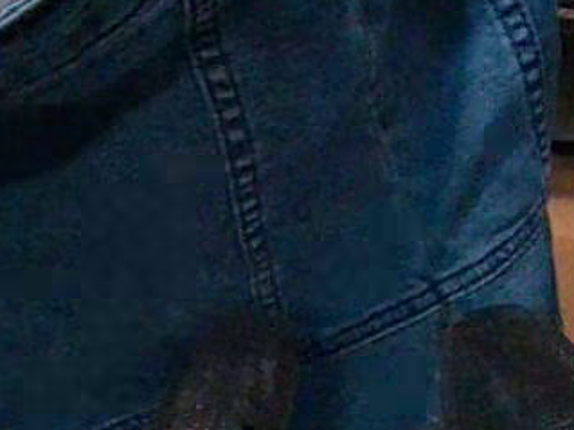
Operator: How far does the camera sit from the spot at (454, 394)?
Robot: Somewhere near 0.084 metres.
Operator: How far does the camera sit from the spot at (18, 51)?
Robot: Somewhere near 0.105 metres.
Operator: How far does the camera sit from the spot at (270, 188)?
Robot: Somewhere near 0.142 metres.
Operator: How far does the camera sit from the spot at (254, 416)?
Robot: Somewhere near 0.072 metres.
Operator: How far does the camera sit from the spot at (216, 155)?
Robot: Somewhere near 0.135 metres.
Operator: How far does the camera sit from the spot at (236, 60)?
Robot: Somewhere near 0.131 metres.
